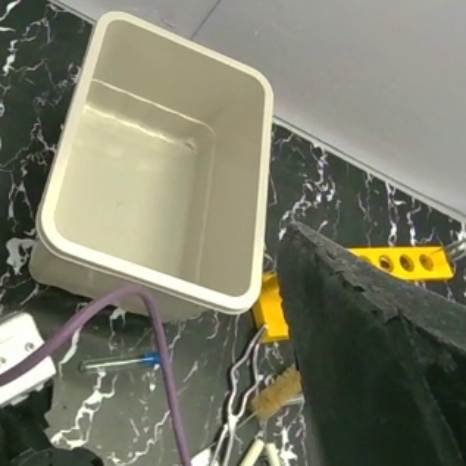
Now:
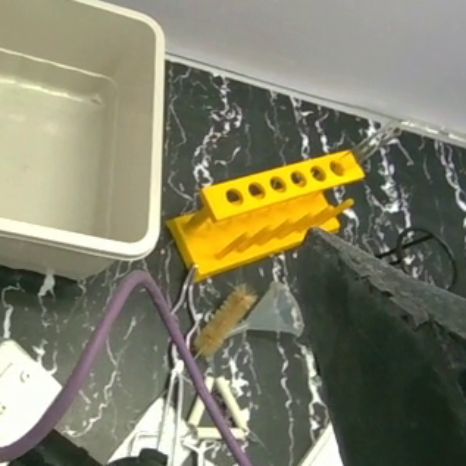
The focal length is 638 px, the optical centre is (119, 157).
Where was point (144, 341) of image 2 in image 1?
[203, 389]
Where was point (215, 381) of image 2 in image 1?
[265, 446]
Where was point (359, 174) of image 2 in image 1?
[447, 273]
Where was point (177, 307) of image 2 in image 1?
[239, 363]
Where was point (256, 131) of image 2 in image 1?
[346, 209]
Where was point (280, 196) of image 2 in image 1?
hidden
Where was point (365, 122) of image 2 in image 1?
[457, 225]
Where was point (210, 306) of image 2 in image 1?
[273, 370]
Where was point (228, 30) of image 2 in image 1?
[338, 104]
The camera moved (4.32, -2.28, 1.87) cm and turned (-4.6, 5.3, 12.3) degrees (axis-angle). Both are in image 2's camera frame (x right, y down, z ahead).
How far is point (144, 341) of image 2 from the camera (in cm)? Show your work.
In image 1: (203, 389)
Lens distortion: small
Without the rotation = (203, 389) rotated by (4.6, -5.3, -12.3) degrees = (183, 315)
Parallax in x = 183 − 144 = 39 px
Pixels from centre = 183 − 119 = 64 px
Depth = (focal length × move right − pixels from centre × move ahead) ÷ parallax = (638 × 4.32 − 64 × 1.87) ÷ 39 = (2756.16 − 119.68) ÷ 39 = 2636.48 ÷ 39 = 67.6 cm
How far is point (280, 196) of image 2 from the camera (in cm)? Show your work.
In image 1: hidden, so can't triangulate
Estimated depth ≈ 71.8 cm
